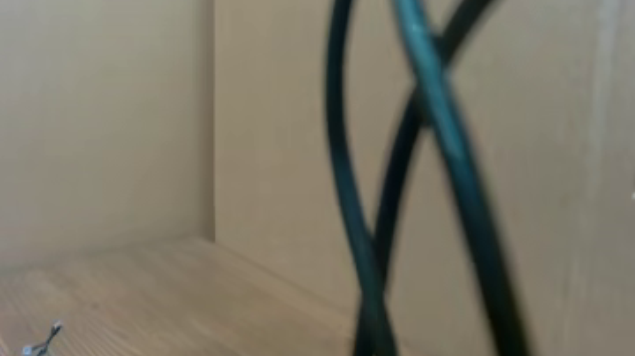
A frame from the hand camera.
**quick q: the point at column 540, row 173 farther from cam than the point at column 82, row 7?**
no

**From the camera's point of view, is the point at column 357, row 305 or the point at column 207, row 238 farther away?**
point at column 207, row 238

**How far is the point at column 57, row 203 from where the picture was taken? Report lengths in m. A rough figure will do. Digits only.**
0.93

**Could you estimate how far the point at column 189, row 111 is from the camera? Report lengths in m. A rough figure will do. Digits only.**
1.04

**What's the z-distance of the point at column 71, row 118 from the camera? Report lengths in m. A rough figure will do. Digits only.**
0.92

